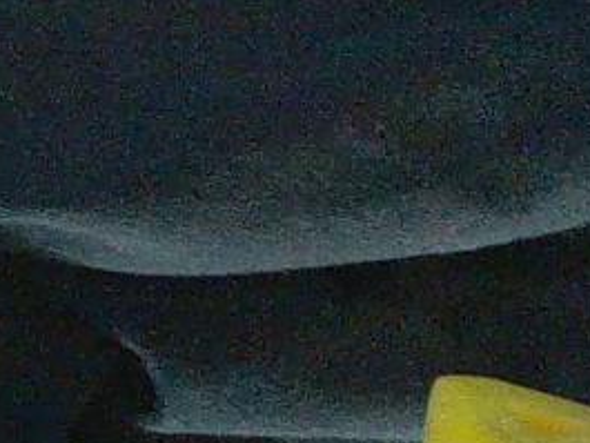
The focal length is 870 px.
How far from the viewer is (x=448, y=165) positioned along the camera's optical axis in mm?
137

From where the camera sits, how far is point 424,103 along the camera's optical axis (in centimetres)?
13.7

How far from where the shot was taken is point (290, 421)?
0.531 feet

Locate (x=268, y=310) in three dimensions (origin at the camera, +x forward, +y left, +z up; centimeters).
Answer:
(16.3, 0.5, -1.6)

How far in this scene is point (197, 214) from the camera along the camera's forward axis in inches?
5.32

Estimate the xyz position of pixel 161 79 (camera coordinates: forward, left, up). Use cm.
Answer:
(13.8, 2.2, 2.3)

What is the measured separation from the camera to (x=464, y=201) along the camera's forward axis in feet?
0.455

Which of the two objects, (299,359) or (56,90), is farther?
(299,359)

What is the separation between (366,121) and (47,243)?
5.7cm

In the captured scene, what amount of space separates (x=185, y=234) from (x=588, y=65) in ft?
0.222

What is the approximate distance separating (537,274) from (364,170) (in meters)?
0.057

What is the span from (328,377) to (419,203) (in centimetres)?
4.0

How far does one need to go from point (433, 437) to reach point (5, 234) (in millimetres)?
80

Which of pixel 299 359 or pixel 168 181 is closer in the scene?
pixel 168 181

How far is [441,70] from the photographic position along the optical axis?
139mm

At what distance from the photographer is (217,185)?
13.4 cm

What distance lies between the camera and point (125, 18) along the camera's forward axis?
0.142 meters

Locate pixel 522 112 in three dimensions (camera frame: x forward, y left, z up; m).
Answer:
(0.138, -0.034, 0.017)

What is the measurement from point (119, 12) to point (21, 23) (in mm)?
17

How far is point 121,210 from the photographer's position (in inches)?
5.26
